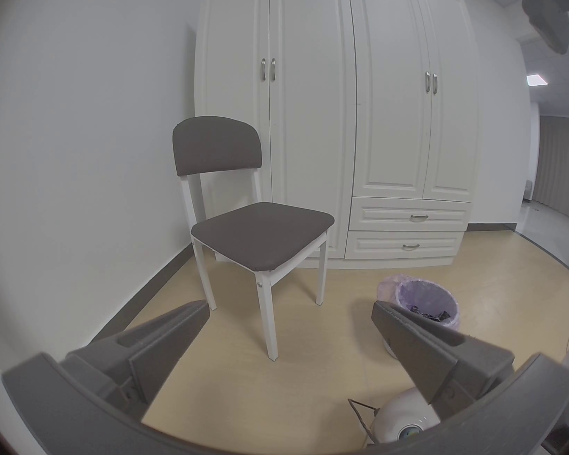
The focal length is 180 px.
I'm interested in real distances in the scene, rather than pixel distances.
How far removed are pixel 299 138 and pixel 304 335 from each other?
84.6cm

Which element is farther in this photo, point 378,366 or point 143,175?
point 143,175

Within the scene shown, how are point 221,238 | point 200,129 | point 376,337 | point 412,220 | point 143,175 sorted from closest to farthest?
point 221,238
point 200,129
point 376,337
point 143,175
point 412,220

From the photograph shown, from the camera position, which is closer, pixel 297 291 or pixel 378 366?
pixel 378 366

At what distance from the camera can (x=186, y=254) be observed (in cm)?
113.0

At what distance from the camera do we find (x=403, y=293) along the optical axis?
0.55 meters

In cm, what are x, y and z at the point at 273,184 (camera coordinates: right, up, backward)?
(-5.4, 21.2, -87.7)

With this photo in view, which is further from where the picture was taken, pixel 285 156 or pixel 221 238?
pixel 285 156

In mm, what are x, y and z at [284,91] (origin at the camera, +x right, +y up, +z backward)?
(-5, 614, -686)

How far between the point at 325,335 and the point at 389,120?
0.98 m

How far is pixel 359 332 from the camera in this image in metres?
0.65

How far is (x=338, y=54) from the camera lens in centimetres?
58.1

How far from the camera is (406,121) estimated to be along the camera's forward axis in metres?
0.66

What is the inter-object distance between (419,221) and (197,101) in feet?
4.41

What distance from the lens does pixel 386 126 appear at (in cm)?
69.1

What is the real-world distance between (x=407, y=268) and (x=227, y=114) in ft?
4.42

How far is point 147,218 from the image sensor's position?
0.79 metres

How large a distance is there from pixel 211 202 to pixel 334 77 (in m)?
0.89

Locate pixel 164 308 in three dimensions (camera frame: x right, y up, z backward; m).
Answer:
(-0.585, -0.403, -0.754)

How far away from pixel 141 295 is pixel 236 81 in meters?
1.13

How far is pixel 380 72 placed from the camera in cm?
58.6

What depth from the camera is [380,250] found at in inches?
37.56

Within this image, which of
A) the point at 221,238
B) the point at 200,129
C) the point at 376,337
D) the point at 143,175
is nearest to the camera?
the point at 221,238
